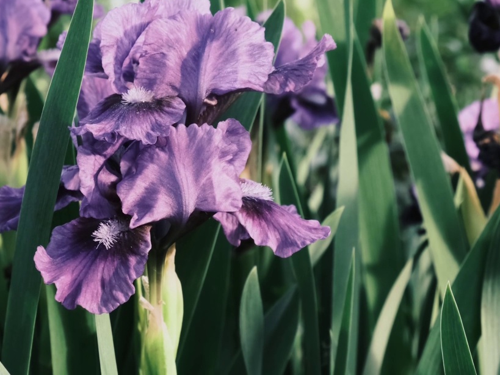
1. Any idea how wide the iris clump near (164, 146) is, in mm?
115
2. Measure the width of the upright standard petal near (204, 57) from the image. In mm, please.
46
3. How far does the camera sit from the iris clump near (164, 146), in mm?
333
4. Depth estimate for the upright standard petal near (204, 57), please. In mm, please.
341
